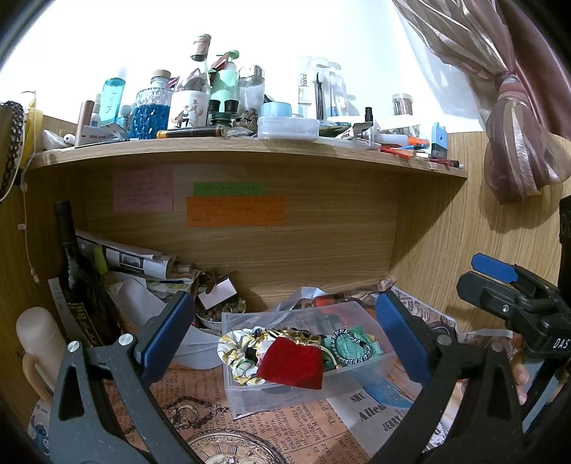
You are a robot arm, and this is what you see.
<question>Does point <211, 397> sit beyond the 0.17 m mark from the camera? Reply YES or NO.</question>
<answer>YES</answer>
<question>Does point <232, 260> sit beyond the 1 m mark from the camera? Reply YES or NO.</question>
<answer>NO</answer>
<question>Does the red velvet pouch near <291, 364> sit beyond the 0.5 m mark from the camera? Reply YES or NO.</question>
<answer>NO</answer>
<question>Does point <139, 294> sit beyond the 0.13 m mark from the camera? Reply YES or NO.</question>
<answer>YES</answer>
<question>Does point <145, 241> sit beyond the 0.22 m mark from the camera? Reply YES or NO.</question>
<answer>YES</answer>
<question>Does point <205, 382> sit beyond the 0.4 m mark from the camera? Reply YES or NO.</question>
<answer>NO</answer>
<question>Would point <132, 186> be more than 0.6 m from the camera in this shot? Reply YES or NO.</question>
<answer>NO</answer>
<question>What depth would a depth sensor at the camera report for point <202, 400> in m? Round it. Tell me briefly.</question>
<answer>Roughly 0.23 m from the viewpoint.</answer>
